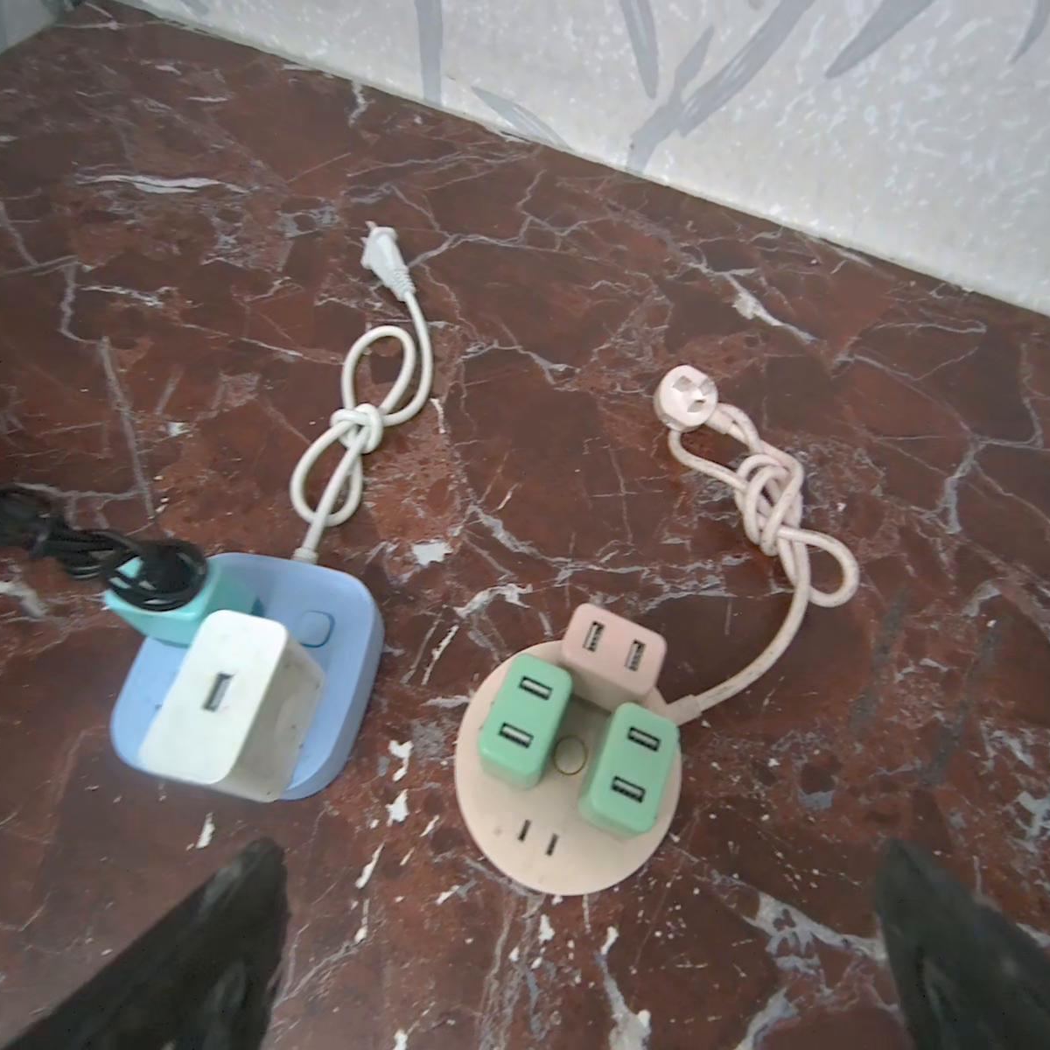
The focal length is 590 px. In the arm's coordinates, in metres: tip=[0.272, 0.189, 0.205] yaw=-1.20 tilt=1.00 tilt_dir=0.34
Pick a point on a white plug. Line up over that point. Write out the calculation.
White plug: at (231, 724)
Where the gripper would land: (546, 887)
Offset right in the image ≈ -0.112 m
Offset up in the image ≈ 0.047 m
Image right, in the arm's axes = (cos(yaw), sin(yaw)) = (cos(-1.20), sin(-1.20)) = (0.362, -0.932)
Image up, in the arm's axes = (-sin(yaw), cos(yaw)) = (0.932, 0.362)
Move = offset right × image right + offset up × image up = -0.112 × (0.362, -0.932) + 0.047 × (0.932, 0.362) = (0.003, 0.121) m
Target = tip + move = (0.272, 0.189) + (0.003, 0.121) = (0.275, 0.310) m
Length of the move = √(0.003² + 0.121²) = 0.121 m
Lined up already (within 0.02 m)? 0.121 ≥ 0.02, so no
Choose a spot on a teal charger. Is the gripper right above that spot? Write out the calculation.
Teal charger: at (225, 592)
Where the gripper would land: (546, 887)
Offset right in the image ≈ -0.135 m
Offset up in the image ≈ 0.100 m
Image right, in the arm's axes = (cos(yaw), sin(yaw)) = (cos(-1.20), sin(-1.20)) = (0.362, -0.932)
Image up, in the arm's axes = (-sin(yaw), cos(yaw)) = (0.932, 0.362)
Move = offset right × image right + offset up × image up = -0.135 × (0.362, -0.932) + 0.100 × (0.932, 0.362) = (0.044, 0.162) m
Target = tip + move = (0.272, 0.189) + (0.044, 0.162) = (0.316, 0.351) m
Length of the move = √(0.044² + 0.162²) = 0.168 m
Lined up (within 0.02 m)? 0.168 ≥ 0.02, so no
